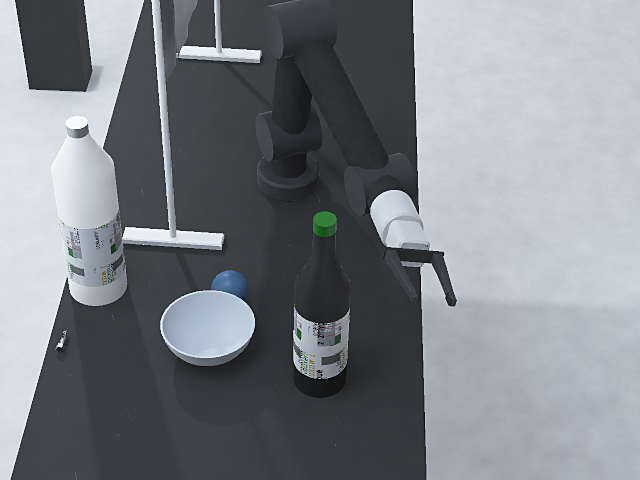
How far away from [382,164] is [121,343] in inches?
18.58

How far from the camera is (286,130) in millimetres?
1996

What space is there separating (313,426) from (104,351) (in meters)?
0.334

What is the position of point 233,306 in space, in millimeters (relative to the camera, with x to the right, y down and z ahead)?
(-128, 98, 1840)

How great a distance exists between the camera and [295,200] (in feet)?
6.802

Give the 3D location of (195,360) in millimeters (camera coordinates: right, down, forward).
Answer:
(-175, 169, 1749)

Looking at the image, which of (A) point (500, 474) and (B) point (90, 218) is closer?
(B) point (90, 218)

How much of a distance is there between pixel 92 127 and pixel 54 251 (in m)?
0.522

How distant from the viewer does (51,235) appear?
3180 mm

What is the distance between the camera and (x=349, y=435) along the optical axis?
1.709 m

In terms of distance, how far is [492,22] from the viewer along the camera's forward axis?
3987 mm

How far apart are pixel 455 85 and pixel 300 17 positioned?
76.74 inches

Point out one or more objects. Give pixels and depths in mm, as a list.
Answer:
- bowl (207, 327): 1849 mm
- ball (231, 284): 1851 mm

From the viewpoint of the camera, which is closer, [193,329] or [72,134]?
[72,134]

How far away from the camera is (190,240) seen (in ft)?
6.502

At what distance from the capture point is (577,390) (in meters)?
2.828

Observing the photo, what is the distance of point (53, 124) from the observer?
353.1 cm

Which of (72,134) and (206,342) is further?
(206,342)
